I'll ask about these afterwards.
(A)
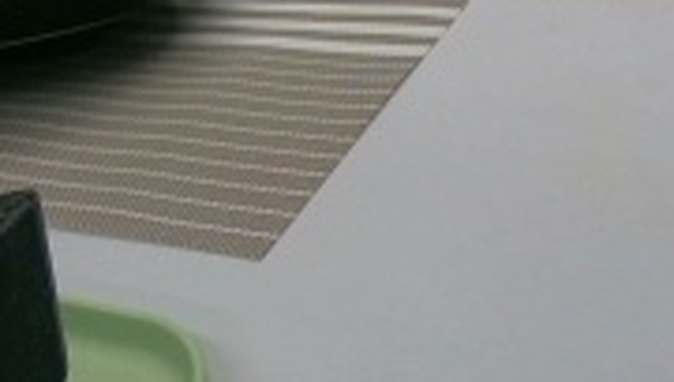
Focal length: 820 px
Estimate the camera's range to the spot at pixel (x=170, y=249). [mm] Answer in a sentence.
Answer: In this image, the depth of the spot at pixel (x=170, y=249) is roughly 280 mm.
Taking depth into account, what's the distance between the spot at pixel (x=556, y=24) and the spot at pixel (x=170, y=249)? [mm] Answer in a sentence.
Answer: A straight line from the spot at pixel (x=556, y=24) to the spot at pixel (x=170, y=249) would be 214 mm long.
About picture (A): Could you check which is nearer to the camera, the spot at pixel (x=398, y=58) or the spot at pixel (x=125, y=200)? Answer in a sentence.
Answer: Out of the spot at pixel (x=398, y=58) and the spot at pixel (x=125, y=200), closest to the camera is the spot at pixel (x=125, y=200).
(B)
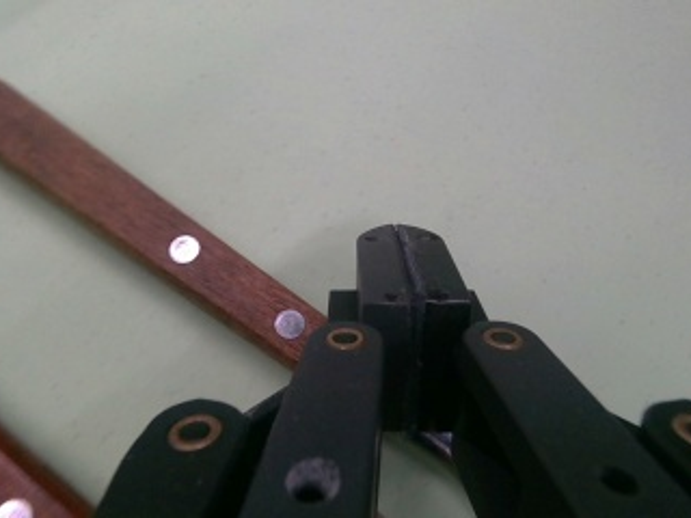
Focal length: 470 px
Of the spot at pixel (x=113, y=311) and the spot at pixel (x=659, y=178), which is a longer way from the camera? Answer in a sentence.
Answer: From the camera's viewpoint, the farther of the spot at pixel (x=113, y=311) and the spot at pixel (x=659, y=178) is the spot at pixel (x=659, y=178).
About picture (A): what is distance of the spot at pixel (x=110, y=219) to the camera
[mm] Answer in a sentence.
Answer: The range from the camera to the spot at pixel (x=110, y=219) is 303 mm.
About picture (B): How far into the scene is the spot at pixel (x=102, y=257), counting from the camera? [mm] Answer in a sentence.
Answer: The spot at pixel (x=102, y=257) is at a depth of 106 mm.
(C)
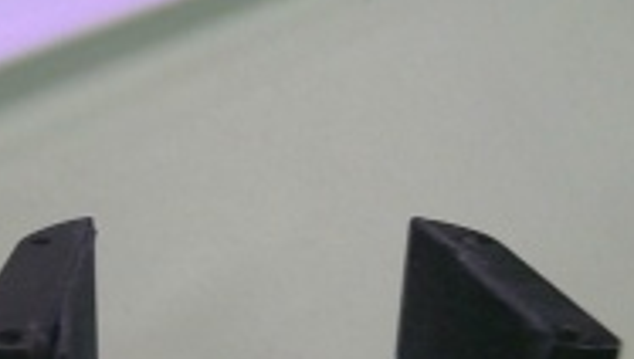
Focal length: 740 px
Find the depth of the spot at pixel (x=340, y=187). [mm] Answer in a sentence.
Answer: Looking through the camera, the spot at pixel (x=340, y=187) is about 194 mm away.
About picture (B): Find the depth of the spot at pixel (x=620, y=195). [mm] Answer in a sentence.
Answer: Measured from the camera, the spot at pixel (x=620, y=195) is 140 mm away.
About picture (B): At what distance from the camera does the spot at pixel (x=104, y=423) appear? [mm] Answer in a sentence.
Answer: The distance between the lens and the spot at pixel (x=104, y=423) is 95 mm.
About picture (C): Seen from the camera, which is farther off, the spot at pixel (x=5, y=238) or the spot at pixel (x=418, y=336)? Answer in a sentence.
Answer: Comparing the spot at pixel (x=5, y=238) with the spot at pixel (x=418, y=336), the object at greater depth is the spot at pixel (x=5, y=238).
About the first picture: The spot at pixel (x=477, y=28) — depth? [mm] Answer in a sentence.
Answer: The estimated depth of the spot at pixel (x=477, y=28) from the camera is 394 mm.
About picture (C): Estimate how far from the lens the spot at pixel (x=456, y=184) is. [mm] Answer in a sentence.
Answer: Seen from the camera, the spot at pixel (x=456, y=184) lies at a depth of 210 mm.
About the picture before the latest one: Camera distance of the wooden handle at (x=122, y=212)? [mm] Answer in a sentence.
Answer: The depth of the wooden handle at (x=122, y=212) is 104 mm.
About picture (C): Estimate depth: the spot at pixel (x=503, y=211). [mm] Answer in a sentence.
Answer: The spot at pixel (x=503, y=211) has a depth from the camera of 209 mm.
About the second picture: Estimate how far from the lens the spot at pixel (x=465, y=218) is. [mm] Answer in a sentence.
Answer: The spot at pixel (x=465, y=218) sits 126 mm from the camera.
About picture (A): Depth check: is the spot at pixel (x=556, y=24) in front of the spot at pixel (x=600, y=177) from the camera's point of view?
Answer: No
